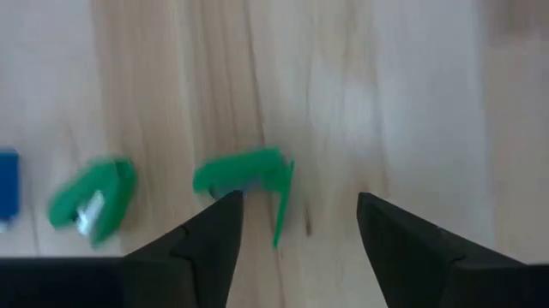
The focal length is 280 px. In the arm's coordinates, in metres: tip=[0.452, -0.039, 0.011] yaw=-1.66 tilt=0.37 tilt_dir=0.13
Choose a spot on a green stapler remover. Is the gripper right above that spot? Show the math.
Green stapler remover: pixel (248, 174)
Going straight down, the gripper lands at: (303, 196)
Error right in the image ~ -0.022 m
Error up in the image ~ 0.011 m
Image right, in the arm's axes = (cos(yaw), sin(yaw)) = (cos(-1.66), sin(-1.66)) = (-0.089, -0.996)
Image up, in the arm's axes = (-sin(yaw), cos(yaw)) = (0.996, -0.089)
Move = error right * image right + error up * image up = -0.022 * (-0.089, -0.996) + 0.011 * (0.996, -0.089) = (0.013, 0.021) m
Target = tip + move = (0.452, -0.039) + (0.013, 0.021) = (0.465, -0.018) m
Length of the move = sqrt(0.013**2 + 0.021**2) = 0.025 m
Lined up (within 0.02 m)? 0.025 >= 0.02, so no
